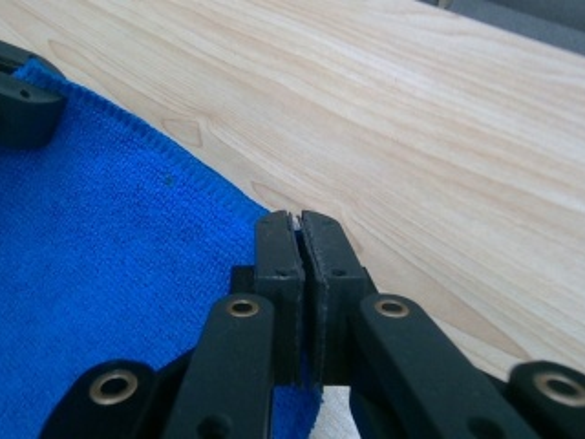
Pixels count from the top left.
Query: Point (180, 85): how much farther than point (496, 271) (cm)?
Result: It's 6.4 cm deeper.
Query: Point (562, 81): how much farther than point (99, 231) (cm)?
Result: It's 11.7 cm deeper.
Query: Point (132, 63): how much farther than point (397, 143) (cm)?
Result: It's 3.8 cm deeper.
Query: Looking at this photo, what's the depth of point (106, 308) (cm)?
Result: 10.3 cm, roughly.
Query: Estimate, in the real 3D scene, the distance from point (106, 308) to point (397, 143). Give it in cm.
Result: They're about 16.0 cm apart.
